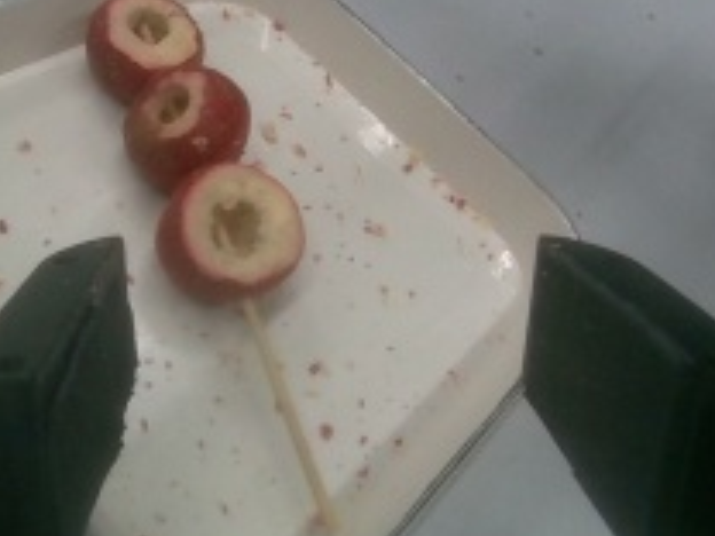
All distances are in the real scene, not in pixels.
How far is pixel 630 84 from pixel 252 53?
15.9cm

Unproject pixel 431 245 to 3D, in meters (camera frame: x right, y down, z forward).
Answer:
(0.019, -0.006, 0.208)

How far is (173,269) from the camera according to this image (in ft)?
0.51

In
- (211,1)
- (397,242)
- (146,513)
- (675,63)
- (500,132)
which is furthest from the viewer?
(675,63)

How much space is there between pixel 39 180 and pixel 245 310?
0.06 metres

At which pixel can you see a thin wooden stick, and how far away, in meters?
[287, 407], 0.158 meters

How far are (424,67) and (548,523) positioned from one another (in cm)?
14.9

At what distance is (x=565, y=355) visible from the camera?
9.3 centimetres

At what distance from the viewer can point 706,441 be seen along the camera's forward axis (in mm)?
74

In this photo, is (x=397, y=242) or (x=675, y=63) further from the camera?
(x=675, y=63)

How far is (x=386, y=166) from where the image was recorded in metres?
0.22

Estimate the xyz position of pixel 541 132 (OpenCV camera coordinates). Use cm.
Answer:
(6.1, -4.6, 26.2)

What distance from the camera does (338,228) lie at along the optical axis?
19.7cm

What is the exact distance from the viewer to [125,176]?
17.7 centimetres

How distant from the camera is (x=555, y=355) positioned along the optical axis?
0.312 feet

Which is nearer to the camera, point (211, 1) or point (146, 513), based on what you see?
point (146, 513)

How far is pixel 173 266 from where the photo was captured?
0.15m

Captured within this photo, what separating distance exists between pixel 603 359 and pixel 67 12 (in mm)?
162
